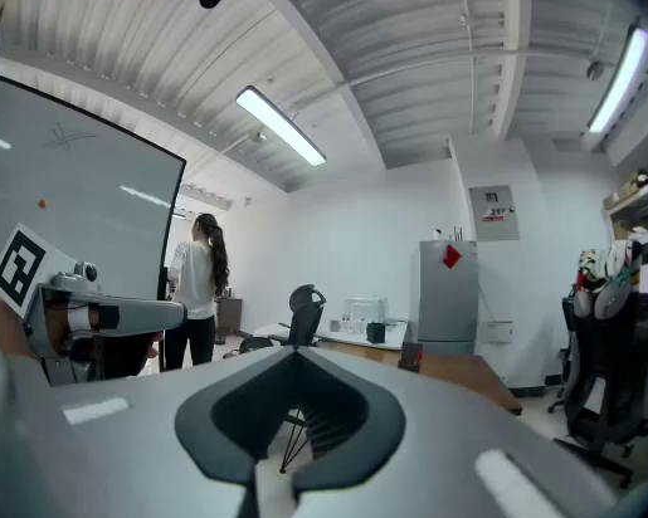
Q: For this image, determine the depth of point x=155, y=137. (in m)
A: Roughly 1.732m.
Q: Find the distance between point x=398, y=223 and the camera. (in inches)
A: About 91.0in from the camera.
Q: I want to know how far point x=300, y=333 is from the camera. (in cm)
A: Approximately 103.9cm.
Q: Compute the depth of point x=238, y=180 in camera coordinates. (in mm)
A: Depth: 3008mm.
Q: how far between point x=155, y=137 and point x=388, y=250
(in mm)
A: Best guess: 3529mm.
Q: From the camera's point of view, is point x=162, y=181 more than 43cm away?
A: yes
